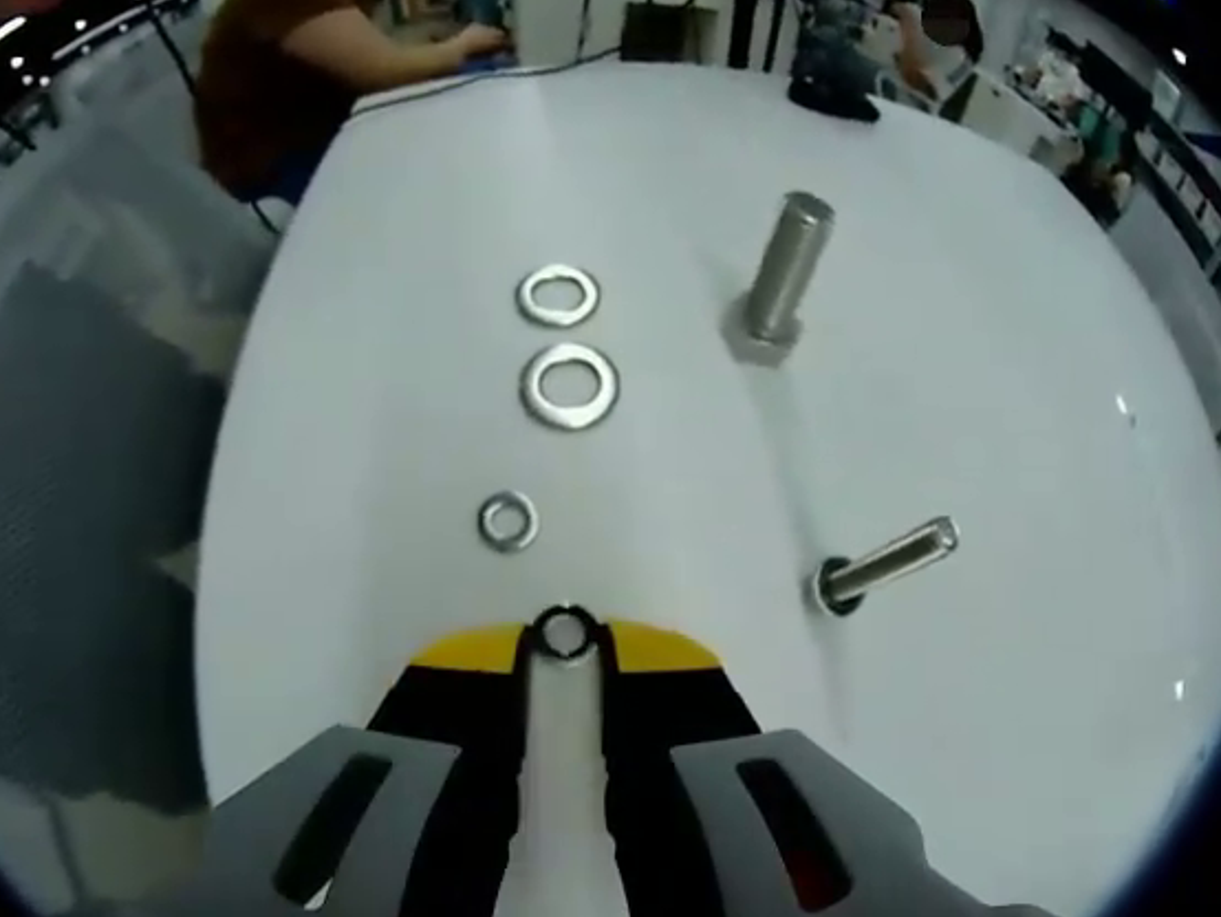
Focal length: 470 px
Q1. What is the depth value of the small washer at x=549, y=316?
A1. about 0.187 meters

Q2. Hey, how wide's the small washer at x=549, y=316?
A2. about 0.034 meters

